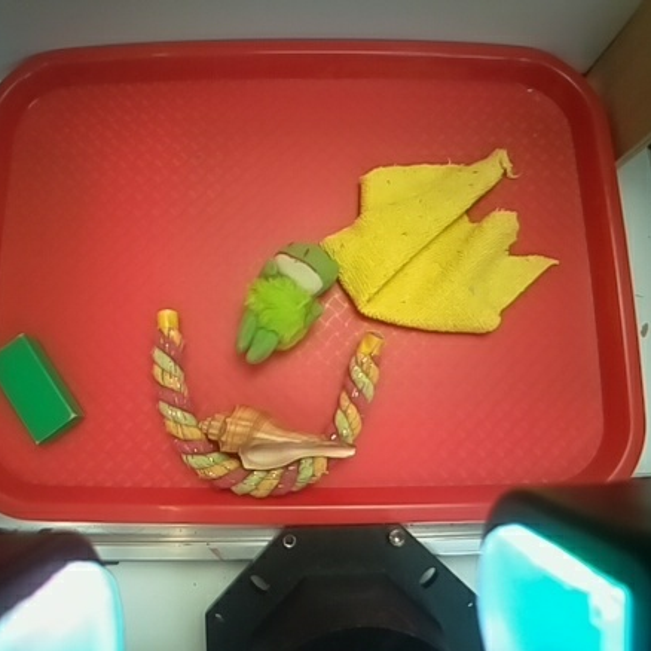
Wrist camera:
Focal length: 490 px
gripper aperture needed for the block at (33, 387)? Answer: approximately 3.4 centimetres
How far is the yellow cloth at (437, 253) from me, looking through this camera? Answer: approximately 29.3 centimetres
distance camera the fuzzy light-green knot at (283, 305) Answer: approximately 26.3 centimetres
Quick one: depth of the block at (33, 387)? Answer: approximately 27.8 centimetres
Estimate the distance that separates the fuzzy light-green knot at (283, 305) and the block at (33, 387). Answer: approximately 15.3 centimetres
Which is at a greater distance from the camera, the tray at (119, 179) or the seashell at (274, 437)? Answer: the tray
